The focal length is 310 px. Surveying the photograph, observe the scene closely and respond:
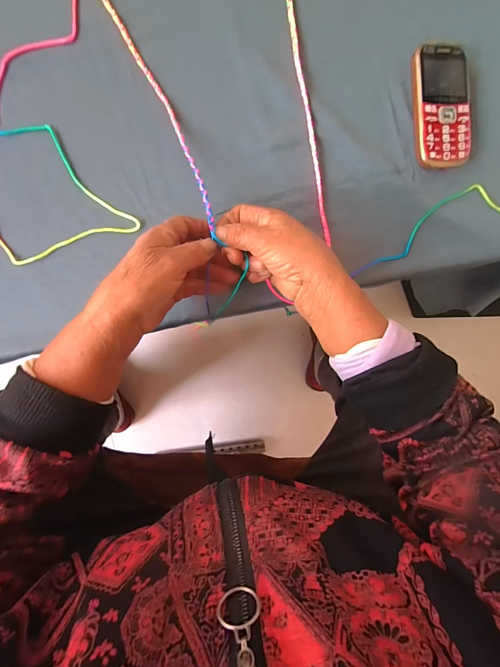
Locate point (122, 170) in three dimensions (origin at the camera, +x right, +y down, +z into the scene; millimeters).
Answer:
(-132, -169, 320)

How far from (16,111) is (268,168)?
254 millimetres

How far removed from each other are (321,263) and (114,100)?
27.2 cm

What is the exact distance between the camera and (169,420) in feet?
2.558

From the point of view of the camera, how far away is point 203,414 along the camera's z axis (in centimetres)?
78.9

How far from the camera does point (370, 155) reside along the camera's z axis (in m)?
0.354

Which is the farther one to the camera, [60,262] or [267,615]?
[60,262]

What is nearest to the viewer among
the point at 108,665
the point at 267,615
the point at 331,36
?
the point at 108,665

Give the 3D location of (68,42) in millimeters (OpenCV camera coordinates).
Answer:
(-179, -287, 306)

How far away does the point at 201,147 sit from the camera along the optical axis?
323 mm

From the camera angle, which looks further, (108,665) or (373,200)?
(373,200)

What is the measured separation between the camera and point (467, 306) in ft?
2.050

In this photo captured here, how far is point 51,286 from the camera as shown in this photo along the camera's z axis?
31.9cm

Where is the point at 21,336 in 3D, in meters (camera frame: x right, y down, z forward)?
(-0.238, 0.004, 0.322)

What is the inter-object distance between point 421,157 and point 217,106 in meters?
0.237

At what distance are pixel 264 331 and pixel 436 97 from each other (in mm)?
536

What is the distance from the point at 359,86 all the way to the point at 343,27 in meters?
0.073

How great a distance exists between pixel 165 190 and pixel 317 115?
186 mm

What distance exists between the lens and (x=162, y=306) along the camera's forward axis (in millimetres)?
262

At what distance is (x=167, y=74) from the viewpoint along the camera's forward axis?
0.318 metres

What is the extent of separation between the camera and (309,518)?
0.735ft

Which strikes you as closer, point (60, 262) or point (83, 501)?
point (60, 262)

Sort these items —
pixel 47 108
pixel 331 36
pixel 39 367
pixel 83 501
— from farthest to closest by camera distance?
pixel 83 501 → pixel 331 36 → pixel 47 108 → pixel 39 367
